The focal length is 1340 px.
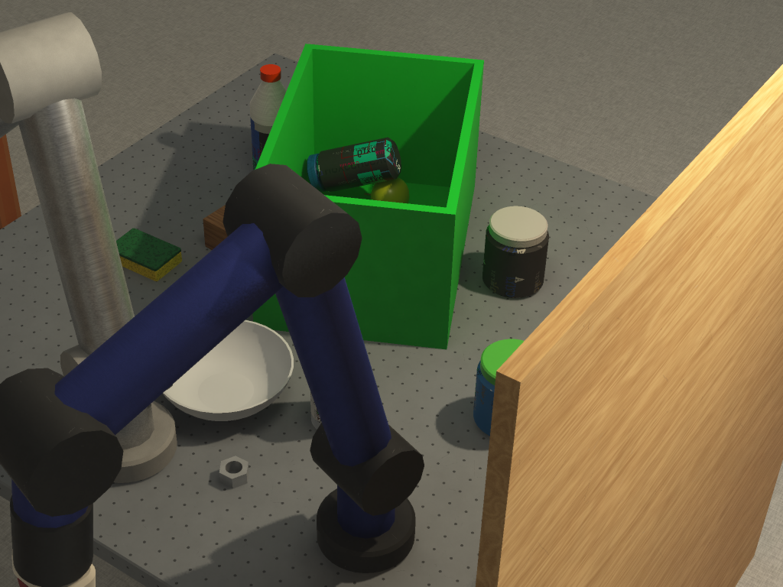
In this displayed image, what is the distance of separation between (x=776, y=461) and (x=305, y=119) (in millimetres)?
924

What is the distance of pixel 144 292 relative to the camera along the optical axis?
184.9cm

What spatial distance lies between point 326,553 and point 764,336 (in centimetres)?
60.3

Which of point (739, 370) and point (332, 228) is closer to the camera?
point (332, 228)

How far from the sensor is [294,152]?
1.88 m

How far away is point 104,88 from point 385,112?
1.72m

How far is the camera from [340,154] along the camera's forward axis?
6.356ft

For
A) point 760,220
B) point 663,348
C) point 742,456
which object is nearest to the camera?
point 663,348

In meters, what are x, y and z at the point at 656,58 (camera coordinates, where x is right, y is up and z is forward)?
(0.728, 0.646, 3.695)

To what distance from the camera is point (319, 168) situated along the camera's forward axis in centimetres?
194.2

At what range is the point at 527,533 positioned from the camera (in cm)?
111.0

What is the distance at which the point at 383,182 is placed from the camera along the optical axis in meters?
1.96

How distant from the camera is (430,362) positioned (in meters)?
1.75

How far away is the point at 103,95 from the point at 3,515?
1428 millimetres

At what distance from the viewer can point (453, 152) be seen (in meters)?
2.01

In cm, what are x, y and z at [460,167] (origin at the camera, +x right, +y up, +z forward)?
(8.8, 16.0, 171.0)

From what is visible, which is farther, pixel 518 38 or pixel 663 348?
pixel 518 38

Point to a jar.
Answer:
(515, 251)

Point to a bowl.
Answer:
(235, 375)
